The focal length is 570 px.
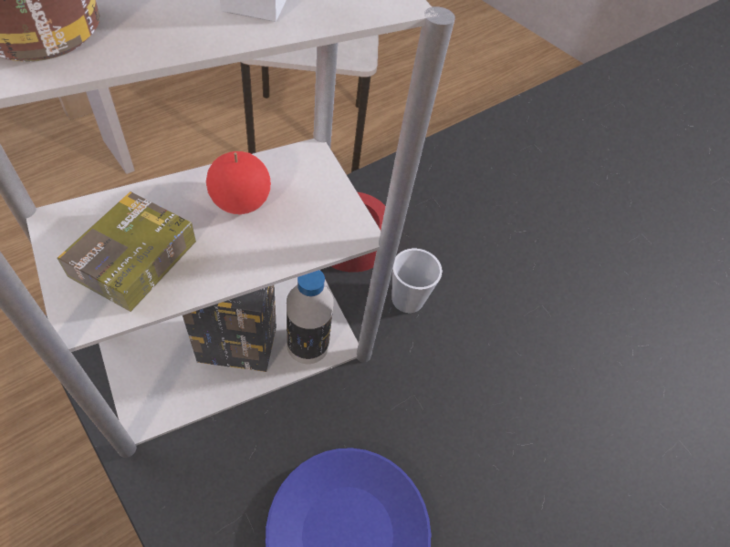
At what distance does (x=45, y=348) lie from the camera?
43.5cm

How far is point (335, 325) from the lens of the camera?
0.78 m

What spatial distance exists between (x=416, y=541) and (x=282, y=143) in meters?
1.80

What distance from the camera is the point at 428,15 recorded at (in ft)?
1.19

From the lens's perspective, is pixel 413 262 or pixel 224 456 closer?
pixel 224 456

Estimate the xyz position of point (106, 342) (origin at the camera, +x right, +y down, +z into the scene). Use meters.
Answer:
(-0.329, 0.088, 0.728)

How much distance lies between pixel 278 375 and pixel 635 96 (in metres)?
0.92

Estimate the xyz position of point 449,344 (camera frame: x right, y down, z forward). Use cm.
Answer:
(11.6, 9.7, 78.4)

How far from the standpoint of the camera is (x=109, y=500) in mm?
1421

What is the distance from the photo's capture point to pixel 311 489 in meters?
0.65

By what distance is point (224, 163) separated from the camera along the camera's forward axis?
20.64 inches

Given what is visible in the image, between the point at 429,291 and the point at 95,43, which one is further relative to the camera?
the point at 429,291

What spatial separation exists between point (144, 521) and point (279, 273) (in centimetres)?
32.7

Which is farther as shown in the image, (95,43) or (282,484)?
(282,484)

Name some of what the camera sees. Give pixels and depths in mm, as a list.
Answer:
- bottle [308, 318]: 648 mm
- cup [415, 274]: 808 mm
- box [128, 251]: 489 mm

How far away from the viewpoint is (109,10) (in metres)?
0.33

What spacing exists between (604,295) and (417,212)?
0.31m

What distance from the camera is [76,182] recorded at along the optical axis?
198.3 cm
